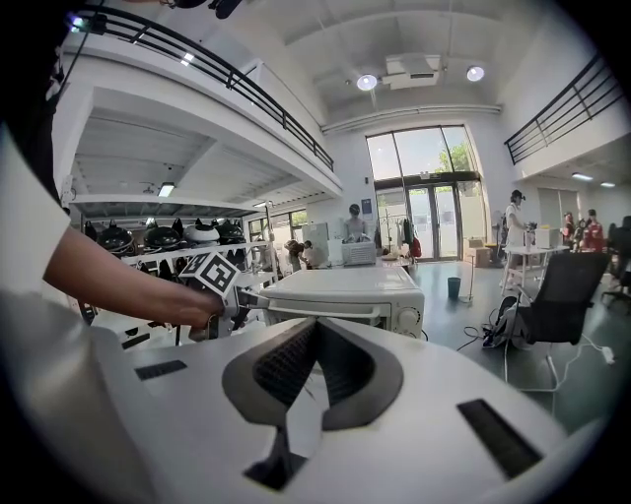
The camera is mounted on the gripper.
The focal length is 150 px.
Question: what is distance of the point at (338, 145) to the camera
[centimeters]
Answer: 465.8 cm from the camera.

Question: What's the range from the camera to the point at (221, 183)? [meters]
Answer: About 2.979 m from the camera.

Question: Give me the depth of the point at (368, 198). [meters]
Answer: About 4.456 m from the camera.

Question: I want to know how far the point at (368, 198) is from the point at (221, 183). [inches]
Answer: roughly 162.4 in

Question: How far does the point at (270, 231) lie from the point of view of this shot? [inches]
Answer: I'd estimate 74.3 in.

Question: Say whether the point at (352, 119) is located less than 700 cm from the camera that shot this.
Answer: Yes

